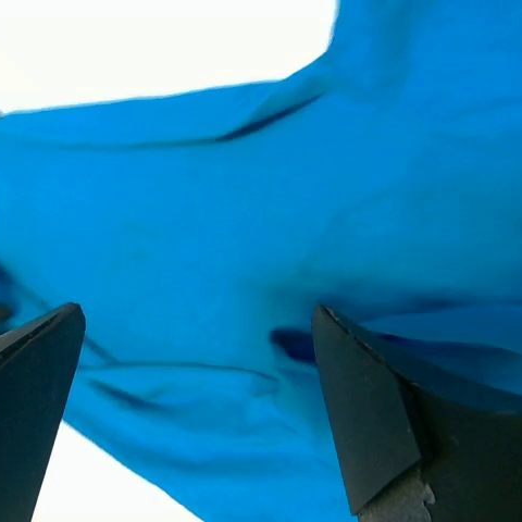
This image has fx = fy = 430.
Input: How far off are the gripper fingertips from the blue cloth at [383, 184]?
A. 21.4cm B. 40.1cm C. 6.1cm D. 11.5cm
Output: D
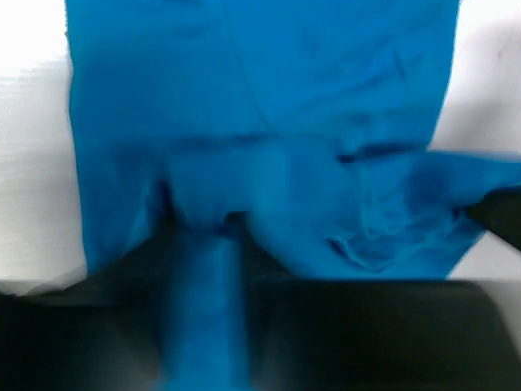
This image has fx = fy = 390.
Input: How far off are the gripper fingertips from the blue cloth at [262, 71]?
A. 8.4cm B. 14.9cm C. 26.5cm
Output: A
